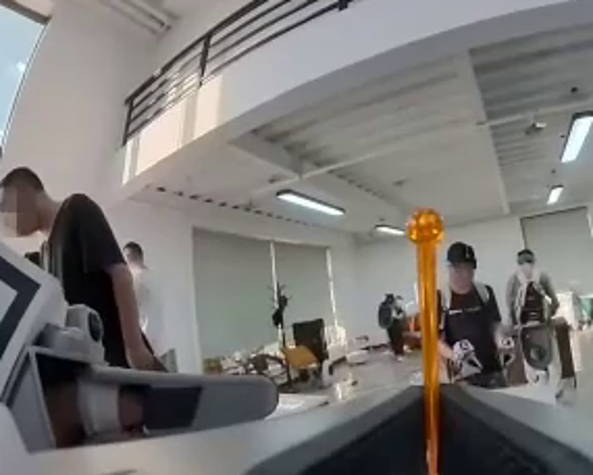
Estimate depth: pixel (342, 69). About 1.68 m.
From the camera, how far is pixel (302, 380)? It's 5.10 m away.
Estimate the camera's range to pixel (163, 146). 2.81 m.
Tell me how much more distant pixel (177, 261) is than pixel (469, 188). I'd say 0.66 m.
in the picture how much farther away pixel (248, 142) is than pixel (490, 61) Pixel (248, 142) is 1.14 m farther back.
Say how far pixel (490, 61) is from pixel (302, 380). Roughly 5.07 m.
